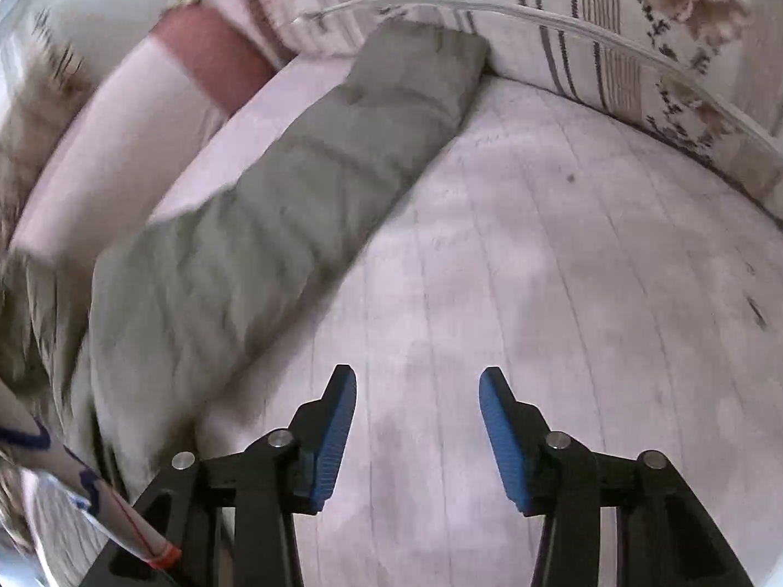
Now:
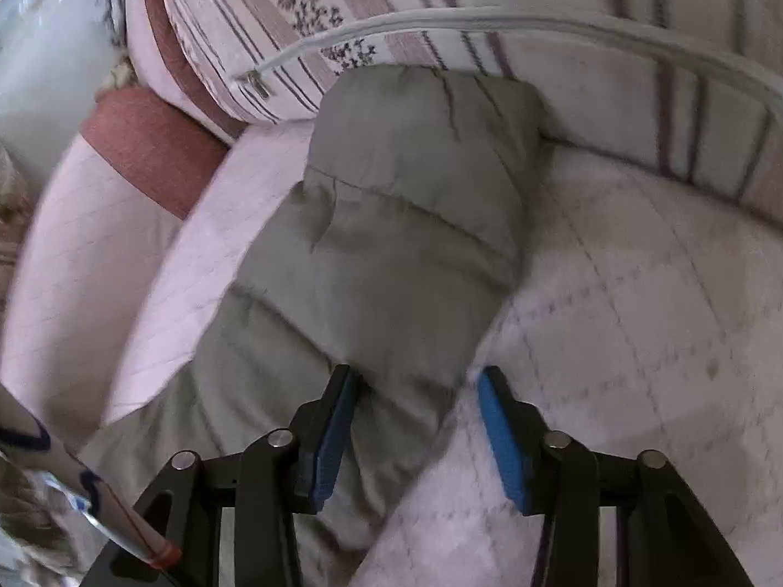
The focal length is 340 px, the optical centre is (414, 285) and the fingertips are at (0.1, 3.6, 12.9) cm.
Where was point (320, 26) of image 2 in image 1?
out of view
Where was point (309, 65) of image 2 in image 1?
[359, 16]
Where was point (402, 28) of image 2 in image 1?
[423, 3]
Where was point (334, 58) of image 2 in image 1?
[379, 14]
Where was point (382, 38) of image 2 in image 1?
[412, 7]
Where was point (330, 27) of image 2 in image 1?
out of view
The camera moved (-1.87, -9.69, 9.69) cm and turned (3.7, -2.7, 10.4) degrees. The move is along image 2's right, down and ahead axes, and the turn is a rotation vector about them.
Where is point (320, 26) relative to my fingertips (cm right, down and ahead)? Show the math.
Match in image 1: out of view, so can't triangulate
Estimated depth ≈ 16.1 cm
Right of the camera ≈ -5.9 cm
Down from the camera ≈ -16.4 cm
Offset = (right, down, depth) − fingertips = (-5.9, -16.4, 16.1) − (0.1, 3.6, 12.9) = (-6.0, -20.0, 3.2) cm
Between the fingers? no
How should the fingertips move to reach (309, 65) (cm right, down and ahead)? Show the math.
Match in image 1: (359, 16)
Lens distortion: too large to triangulate
Estimated depth ≈ 20.2 cm
Right of the camera ≈ -7.7 cm
Down from the camera ≈ -16.2 cm
Offset = (right, down, depth) − fingertips = (-7.7, -16.2, 20.2) − (0.1, 3.6, 12.9) = (-7.8, -19.8, 7.3) cm
Between the fingers? no
